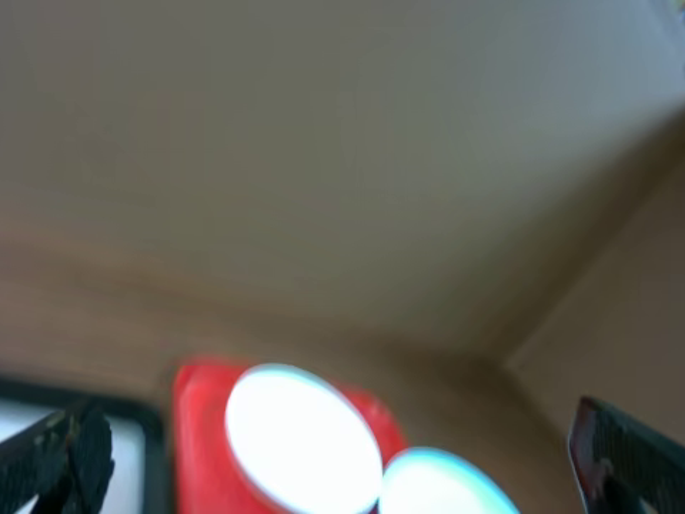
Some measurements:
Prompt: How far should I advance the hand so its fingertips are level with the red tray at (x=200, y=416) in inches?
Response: 10.5

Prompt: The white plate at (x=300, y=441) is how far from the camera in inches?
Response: 19.6

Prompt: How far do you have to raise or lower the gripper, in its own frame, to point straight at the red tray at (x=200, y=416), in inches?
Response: down 10.5

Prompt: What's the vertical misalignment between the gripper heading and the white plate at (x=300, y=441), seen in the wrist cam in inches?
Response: down 12.8

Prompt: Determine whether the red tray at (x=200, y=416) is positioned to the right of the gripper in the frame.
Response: Nope.

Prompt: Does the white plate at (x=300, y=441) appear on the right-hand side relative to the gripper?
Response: Nope.

